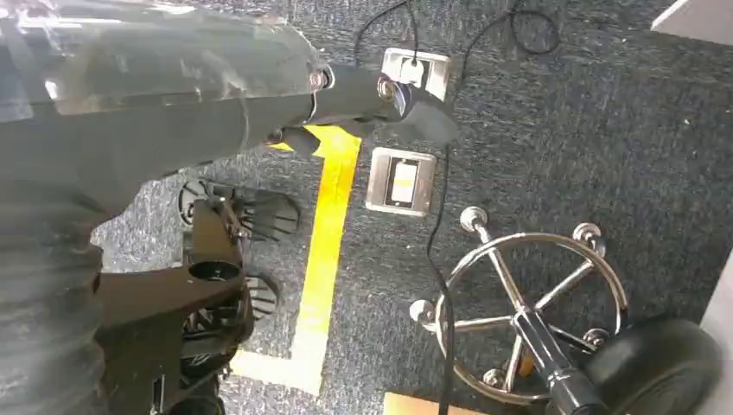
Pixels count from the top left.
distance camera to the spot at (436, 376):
30.6 in.
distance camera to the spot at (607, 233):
27.1 in.
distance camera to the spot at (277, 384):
32.0 in.
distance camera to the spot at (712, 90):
25.0 in.
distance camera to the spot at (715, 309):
27.3 in.
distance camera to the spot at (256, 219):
28.8 in.
